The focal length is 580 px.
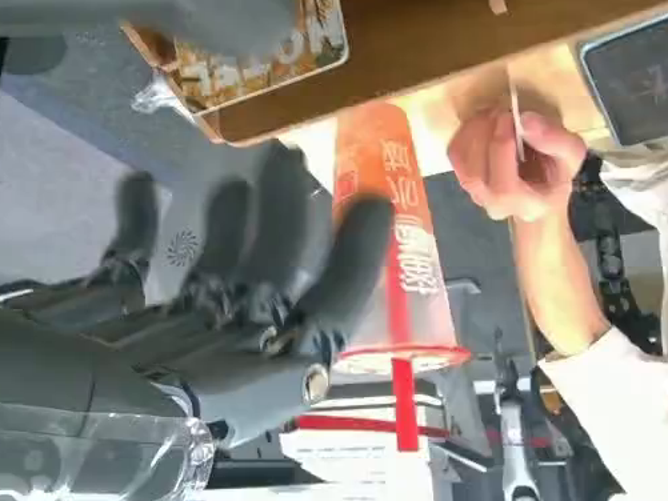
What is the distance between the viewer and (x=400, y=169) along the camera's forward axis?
41.8cm

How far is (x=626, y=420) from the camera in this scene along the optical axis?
695mm

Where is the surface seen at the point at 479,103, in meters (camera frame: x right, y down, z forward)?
(0.122, -0.125, 0.496)

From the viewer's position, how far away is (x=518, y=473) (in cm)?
198.1

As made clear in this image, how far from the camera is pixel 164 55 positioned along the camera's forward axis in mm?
166

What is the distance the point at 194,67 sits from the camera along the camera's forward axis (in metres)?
0.168

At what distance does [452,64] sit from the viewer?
0.545 ft

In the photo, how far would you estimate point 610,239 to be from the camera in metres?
2.108

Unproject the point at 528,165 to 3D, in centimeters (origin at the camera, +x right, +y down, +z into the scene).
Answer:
(15.0, -6.7, 46.3)

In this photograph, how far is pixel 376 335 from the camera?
36.1 cm

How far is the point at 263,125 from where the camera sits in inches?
7.45
